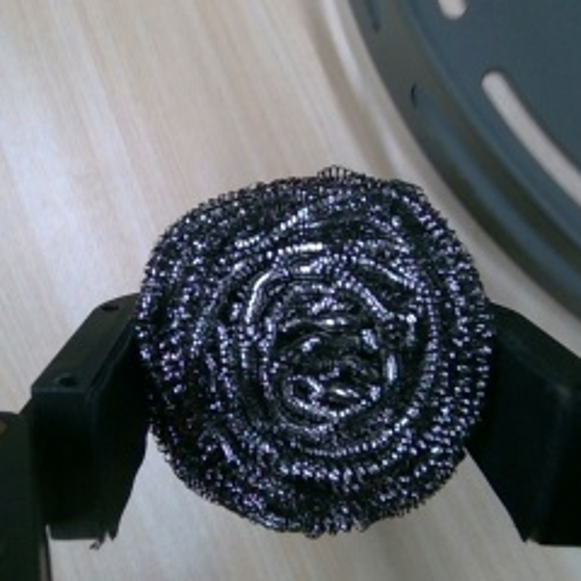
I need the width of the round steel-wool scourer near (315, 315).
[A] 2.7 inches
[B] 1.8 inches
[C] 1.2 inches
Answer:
[B]
